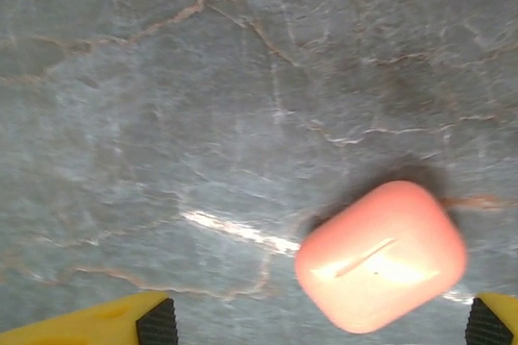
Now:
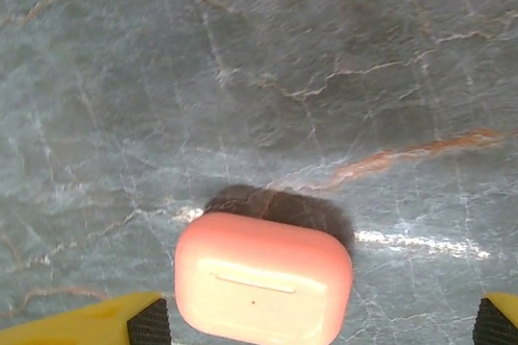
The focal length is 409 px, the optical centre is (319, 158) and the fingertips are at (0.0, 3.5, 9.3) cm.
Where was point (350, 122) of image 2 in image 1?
[378, 171]
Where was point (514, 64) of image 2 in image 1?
out of view
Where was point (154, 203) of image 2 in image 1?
[198, 210]
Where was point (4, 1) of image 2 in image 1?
[113, 26]
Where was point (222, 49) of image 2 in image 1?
[282, 94]
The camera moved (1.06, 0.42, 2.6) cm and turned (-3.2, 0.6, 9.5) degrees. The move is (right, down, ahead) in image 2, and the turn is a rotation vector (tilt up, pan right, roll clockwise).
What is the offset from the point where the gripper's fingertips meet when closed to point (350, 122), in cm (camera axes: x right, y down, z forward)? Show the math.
In image 1: (378, 171)
Lens distortion: small
Without the rotation = (378, 171) rotated by (3.2, -0.6, -9.5) degrees = (373, 139)
Disparity in x = 373 - 350 = 23 px
Pixels from centre = 373 - 319 = 54 px
Depth = (focal length * move right - pixels from centre * move ahead) / disparity = (409 * 1.06 - 54 * 2.6) / 23 = (433.54 - 140.4) / 23 = 293.14 / 23 = 12.7 cm
Right of the camera = (x - centre x) * depth / focal length = (350 - 319) * 12.7 / 409 = 1.0 cm
Down from the camera = (y - centre y) * depth / focal length = (122 - 158) * 12.7 / 409 = -1.1 cm
From the fingertips = (right, down, depth) - fingertips = (1.0, -1.1, 12.7) - (0.0, 3.5, 9.3) = (1.0, -4.6, 3.4) cm
Between the fingers? no
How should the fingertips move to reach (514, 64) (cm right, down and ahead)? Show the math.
In image 1: out of view, so can't triangulate
Estimated depth: about 12.0 cm
Right of the camera = (x - centre x) * depth / focal length = (514 - 319) * 12.0 / 409 = 5.7 cm
Down from the camera = (y - centre y) * depth / focal length = (64 - 158) * 12.0 / 409 = -2.8 cm
From the fingertips = (right, down, depth) - fingertips = (5.7, -2.8, 12.0) - (0.0, 3.5, 9.3) = (5.7, -6.3, 2.7) cm
Between the fingers? no
